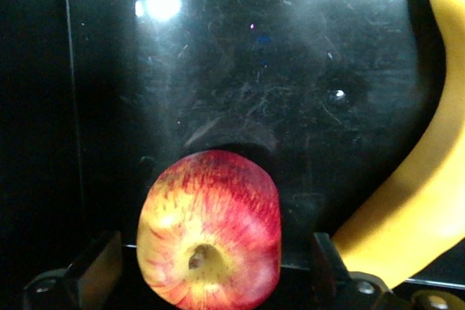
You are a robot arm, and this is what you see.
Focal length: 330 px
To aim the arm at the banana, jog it 103 millimeters to the right and 39 millimeters up.
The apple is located 39 millimeters from the end effector's fingertips.
